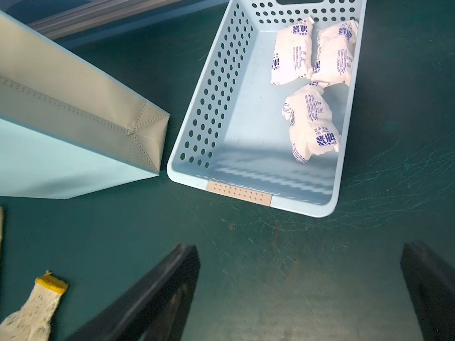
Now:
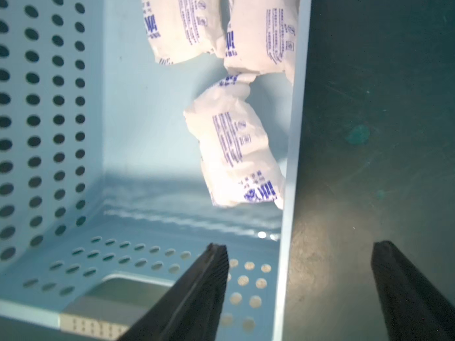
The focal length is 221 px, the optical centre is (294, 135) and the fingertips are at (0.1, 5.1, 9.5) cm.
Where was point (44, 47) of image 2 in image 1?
[226, 68]
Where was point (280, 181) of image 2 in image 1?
[338, 135]
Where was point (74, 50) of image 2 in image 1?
[234, 74]
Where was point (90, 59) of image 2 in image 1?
[237, 80]
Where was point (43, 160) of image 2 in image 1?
[208, 118]
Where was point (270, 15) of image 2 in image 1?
[340, 52]
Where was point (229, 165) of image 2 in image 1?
[310, 120]
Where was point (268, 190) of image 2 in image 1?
[331, 137]
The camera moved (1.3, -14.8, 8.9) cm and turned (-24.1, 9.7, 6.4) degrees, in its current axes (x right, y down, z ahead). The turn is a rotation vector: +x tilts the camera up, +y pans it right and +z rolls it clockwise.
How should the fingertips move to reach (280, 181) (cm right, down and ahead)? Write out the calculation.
In image 1: (338, 135)
Lens distortion: small
Without the rotation = (338, 135) rotated by (24.1, -9.7, -6.4) degrees = (296, 34)
Shift in y = 34 - 181 = -147 px
Pixels from centre = 34 - 135 = -101 px
Depth = (focal length × move down - pixels from centre × move ahead) / shift = (221 × (-14.8) - (-101) × 8.9) / (-147) = (-3270.8 - (-898.9)) / (-147) = -2371.9 / (-147) = 16.1 cm
Right of the camera ≈ -1.0 cm
Down from the camera ≈ 3.1 cm
Offset = (right, down, depth) - fingertips = (-1.0, 3.1, 16.1) - (0.1, 5.1, 9.5) = (-1.1, -2.0, 6.6) cm
Is that point where the fingertips would close? no
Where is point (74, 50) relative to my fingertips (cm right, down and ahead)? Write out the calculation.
In image 1: (234, 74)
Lens distortion: small
Without the rotation = (234, 74) rotated by (24.1, -9.7, -6.4) degrees = (154, -45)
Shift in y = -45 - 50 = -95 px
Pixels from centre = -45 - 135 = -180 px
Depth = (focal length × move down - pixels from centre × move ahead) / shift = (221 × (-14.8) - (-180) × 8.9) / (-95) = (-3270.8 - (-1602)) / (-95) = -1668.8 / (-95) = 17.6 cm
Right of the camera ≈ -17.6 cm
Down from the camera ≈ -6.3 cm
Offset = (right, down, depth) - fingertips = (-17.6, -6.3, 17.6) - (0.1, 5.1, 9.5) = (-17.7, -11.4, 8.1) cm
Is that point where the fingertips would close? no
